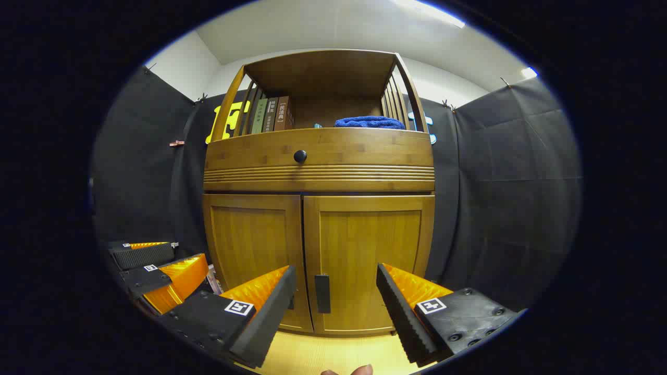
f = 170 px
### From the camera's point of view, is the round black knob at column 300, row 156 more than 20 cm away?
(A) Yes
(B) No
(A) Yes

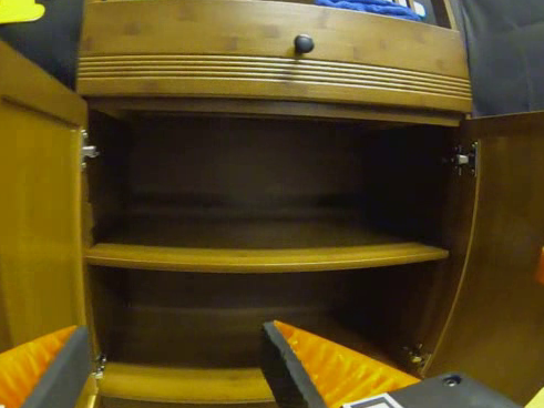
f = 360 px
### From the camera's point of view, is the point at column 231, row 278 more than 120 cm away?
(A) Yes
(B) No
(B) No

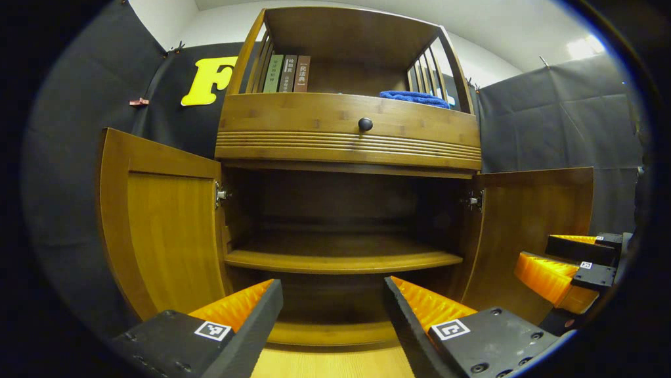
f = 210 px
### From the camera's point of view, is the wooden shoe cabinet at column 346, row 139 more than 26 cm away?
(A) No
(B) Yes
(B) Yes

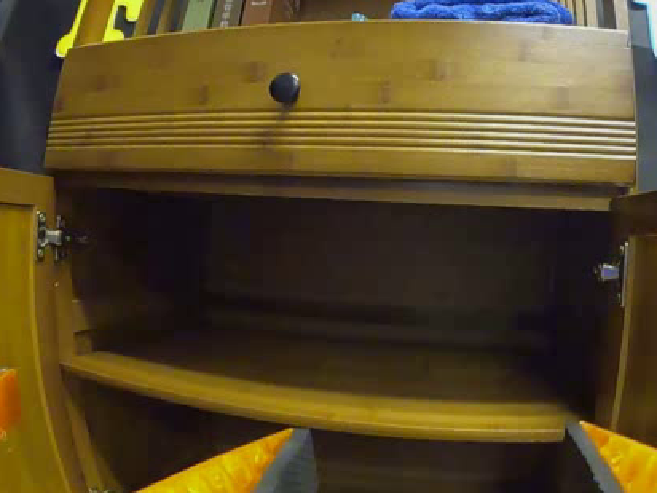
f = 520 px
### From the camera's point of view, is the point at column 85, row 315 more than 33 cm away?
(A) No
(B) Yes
(A) No

